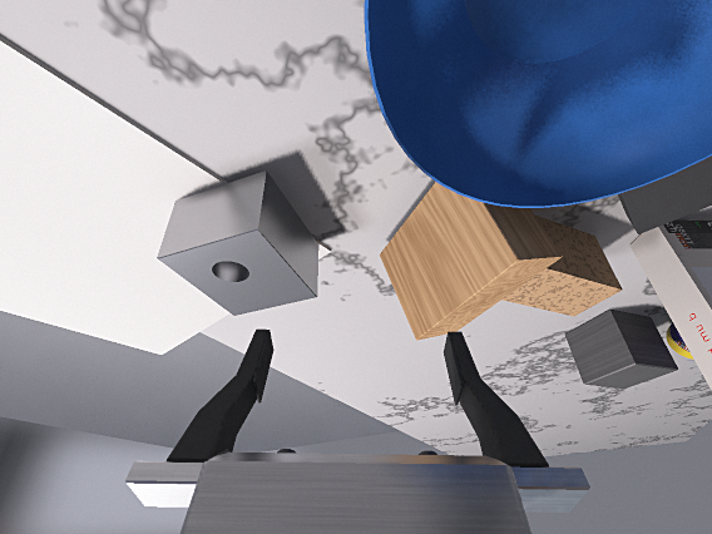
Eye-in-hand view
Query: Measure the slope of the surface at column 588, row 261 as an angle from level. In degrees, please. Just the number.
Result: 90
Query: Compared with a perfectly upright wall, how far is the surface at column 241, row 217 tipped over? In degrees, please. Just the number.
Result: 0
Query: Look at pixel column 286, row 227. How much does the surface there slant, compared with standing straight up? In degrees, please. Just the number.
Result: 0
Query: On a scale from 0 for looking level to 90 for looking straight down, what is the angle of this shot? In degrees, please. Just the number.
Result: 36
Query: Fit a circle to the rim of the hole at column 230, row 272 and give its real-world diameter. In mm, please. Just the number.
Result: 22
